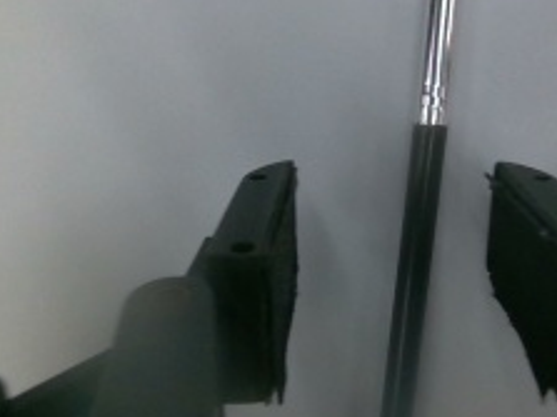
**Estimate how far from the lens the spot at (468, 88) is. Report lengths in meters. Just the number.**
0.114

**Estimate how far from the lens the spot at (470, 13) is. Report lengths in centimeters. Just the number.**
11.2

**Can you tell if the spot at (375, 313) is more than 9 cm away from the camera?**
Yes.

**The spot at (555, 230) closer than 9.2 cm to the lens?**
Yes.

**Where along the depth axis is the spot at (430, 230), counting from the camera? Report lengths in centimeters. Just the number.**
11.8

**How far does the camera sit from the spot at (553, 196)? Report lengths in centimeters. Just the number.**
7.9

